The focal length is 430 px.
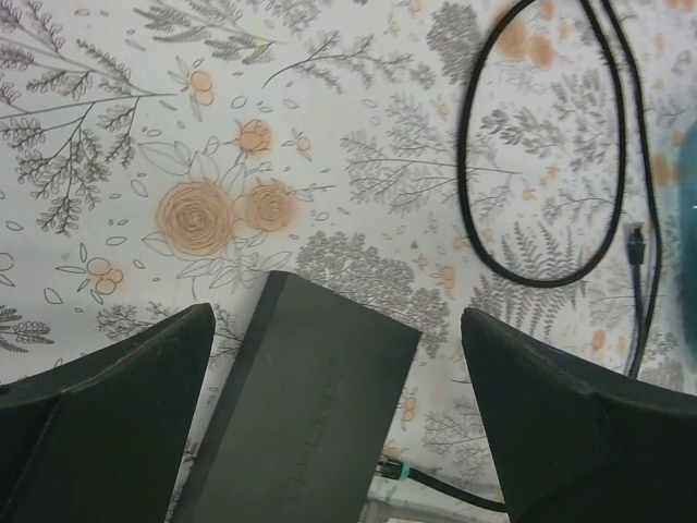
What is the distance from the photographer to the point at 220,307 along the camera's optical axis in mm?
230

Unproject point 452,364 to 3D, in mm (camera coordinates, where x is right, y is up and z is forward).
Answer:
(83, -73, 315)

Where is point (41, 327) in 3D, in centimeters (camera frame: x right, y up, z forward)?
(-13.4, -2.8, 19.0)

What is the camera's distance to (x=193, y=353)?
13.0 centimetres

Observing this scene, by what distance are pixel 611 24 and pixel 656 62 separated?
0.300 ft

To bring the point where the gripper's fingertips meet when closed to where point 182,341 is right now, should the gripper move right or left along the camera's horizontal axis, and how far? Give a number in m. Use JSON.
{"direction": "left", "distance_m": 0.044}

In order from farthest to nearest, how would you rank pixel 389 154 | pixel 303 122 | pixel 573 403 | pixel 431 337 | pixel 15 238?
pixel 431 337 > pixel 389 154 > pixel 303 122 > pixel 15 238 > pixel 573 403

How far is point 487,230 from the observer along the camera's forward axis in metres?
0.330

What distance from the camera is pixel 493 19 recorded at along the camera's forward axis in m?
0.329

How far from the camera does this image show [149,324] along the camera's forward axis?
0.212 meters

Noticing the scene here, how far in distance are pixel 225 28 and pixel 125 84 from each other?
0.062 metres

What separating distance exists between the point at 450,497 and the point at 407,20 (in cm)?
34.4

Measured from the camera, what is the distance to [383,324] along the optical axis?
0.252 meters

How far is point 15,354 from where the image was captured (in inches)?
7.29

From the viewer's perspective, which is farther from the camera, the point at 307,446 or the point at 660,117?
the point at 660,117

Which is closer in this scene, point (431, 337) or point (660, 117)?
point (431, 337)

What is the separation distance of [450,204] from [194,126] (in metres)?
0.182

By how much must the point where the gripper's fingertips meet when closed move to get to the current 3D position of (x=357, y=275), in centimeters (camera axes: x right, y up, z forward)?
(1.3, 1.2, 12.3)

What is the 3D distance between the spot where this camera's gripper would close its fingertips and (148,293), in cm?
11.3

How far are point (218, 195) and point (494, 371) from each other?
0.167 meters

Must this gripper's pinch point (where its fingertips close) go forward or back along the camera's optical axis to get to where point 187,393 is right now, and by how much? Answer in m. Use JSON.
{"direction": "back", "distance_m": 0.023}

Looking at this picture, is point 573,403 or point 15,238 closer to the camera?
point 573,403

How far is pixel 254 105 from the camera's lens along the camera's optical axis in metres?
0.236

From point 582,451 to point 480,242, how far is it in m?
0.257

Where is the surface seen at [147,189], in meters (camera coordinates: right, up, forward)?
(-0.095, 0.038, 0.210)

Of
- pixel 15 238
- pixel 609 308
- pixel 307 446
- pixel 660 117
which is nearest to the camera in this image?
pixel 15 238

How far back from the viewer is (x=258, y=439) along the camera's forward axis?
216mm
